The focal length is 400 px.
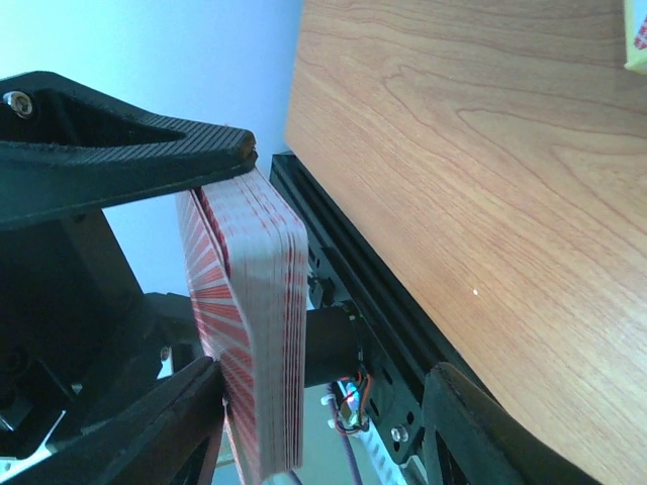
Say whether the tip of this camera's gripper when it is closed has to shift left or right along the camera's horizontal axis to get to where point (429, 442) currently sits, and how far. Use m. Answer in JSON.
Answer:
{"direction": "right", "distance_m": 0.023}

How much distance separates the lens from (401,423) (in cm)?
28.4

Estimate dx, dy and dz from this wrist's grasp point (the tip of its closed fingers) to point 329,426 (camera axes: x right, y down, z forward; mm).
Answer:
(4, 156, 308)

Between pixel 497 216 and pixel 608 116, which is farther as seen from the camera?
pixel 497 216

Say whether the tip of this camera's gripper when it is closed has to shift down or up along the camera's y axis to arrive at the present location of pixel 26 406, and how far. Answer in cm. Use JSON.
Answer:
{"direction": "down", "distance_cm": 1.9}

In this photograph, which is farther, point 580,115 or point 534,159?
point 534,159

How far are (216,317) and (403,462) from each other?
0.874 feet

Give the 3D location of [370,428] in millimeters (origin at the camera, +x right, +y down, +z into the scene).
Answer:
(40, 161, 339)

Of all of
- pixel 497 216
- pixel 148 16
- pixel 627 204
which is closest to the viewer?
pixel 627 204

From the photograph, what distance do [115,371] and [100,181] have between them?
8.0 centimetres

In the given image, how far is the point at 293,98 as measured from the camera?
0.457 m

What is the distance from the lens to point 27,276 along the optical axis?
0.119 m

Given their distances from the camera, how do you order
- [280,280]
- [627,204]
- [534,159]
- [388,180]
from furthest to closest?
[388,180]
[534,159]
[627,204]
[280,280]

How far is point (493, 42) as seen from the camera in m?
0.198

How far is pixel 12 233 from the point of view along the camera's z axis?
4.52 inches

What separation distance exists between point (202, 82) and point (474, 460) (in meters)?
0.491

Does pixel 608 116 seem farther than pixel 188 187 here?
Yes

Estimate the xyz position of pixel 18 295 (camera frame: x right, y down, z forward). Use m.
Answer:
(-0.089, 0.016, 0.115)

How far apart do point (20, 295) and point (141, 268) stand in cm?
50.7

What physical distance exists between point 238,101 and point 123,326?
1.321 feet

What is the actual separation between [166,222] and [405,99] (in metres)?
0.408

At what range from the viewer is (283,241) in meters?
0.065

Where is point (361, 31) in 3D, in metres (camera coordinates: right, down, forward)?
(0.030, -0.167, 0.312)

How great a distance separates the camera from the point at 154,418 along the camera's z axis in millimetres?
62

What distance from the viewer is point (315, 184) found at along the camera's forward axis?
0.442m

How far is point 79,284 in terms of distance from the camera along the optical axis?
5.42 inches

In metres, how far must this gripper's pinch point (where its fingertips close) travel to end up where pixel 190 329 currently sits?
0.077
